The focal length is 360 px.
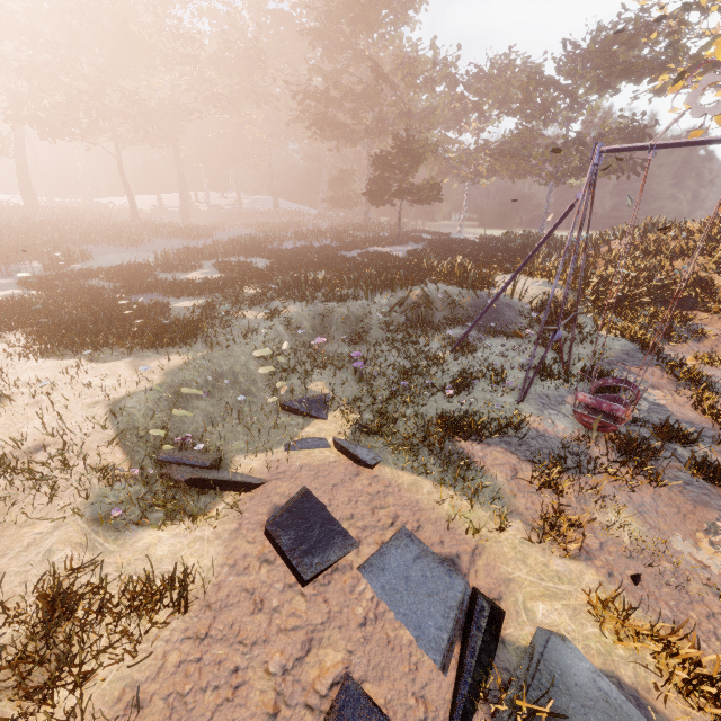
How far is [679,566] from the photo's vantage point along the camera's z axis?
5.57 meters

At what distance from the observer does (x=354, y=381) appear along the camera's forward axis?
11172mm

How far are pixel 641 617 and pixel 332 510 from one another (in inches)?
184

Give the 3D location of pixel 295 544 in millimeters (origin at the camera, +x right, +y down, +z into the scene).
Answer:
(-1049, 2984, 5840)

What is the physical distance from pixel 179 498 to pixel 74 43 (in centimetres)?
5000

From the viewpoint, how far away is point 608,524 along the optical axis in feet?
20.4

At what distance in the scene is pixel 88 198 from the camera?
73.1m

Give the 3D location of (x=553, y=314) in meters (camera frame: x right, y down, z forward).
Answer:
(8.06, -1.90, 15.04)

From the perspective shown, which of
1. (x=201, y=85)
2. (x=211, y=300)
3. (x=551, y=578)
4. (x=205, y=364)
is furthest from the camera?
(x=201, y=85)

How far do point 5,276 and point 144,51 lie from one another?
30.7m

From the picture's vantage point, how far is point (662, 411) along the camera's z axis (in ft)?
32.3

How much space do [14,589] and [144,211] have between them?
7698cm

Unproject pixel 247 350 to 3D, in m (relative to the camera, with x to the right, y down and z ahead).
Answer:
(-3.40, -0.29, 10.81)

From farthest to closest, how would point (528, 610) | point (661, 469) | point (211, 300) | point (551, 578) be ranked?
point (211, 300), point (661, 469), point (551, 578), point (528, 610)

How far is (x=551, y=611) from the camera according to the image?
4.95 meters

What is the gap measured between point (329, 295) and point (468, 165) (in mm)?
41469

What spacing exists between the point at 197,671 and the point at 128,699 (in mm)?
726

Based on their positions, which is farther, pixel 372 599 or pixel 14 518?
pixel 14 518

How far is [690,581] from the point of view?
17.9 ft

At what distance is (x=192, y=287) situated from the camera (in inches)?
706

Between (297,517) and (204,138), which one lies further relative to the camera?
(204,138)

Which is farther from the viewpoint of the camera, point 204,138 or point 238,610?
point 204,138

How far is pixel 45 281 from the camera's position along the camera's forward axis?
19.8 meters
